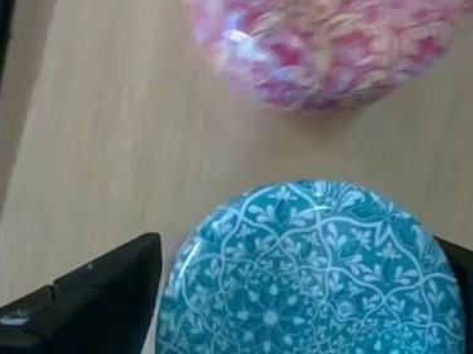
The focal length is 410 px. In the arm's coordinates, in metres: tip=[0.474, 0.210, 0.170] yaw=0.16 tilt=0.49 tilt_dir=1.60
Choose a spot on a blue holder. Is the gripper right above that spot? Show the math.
Blue holder: pixel (308, 301)
Spot straight below the gripper: (291, 262)
Offset right in the picture ~ -0.002 m
Offset up in the picture ~ -0.007 m
Picture right, in the arm's axes = (cos(yaw), sin(yaw)) = (cos(0.16), sin(0.16)) = (0.987, 0.159)
Picture up, in the arm's axes = (-sin(yaw), cos(yaw)) = (-0.159, 0.987)
Move = offset right * picture right + offset up * picture up = -0.002 * (0.987, 0.159) + (-0.007) * (-0.159, 0.987) = (-0.001, -0.007) m
New position = tip + move = (0.474, 0.210) + (-0.001, -0.007) = (0.473, 0.203) m
Length of the move = sqrt((-0.001)**2 + (-0.007)**2) = 0.007 m
Lined up (within 0.02 m)? 0.007 < 0.02, so yes
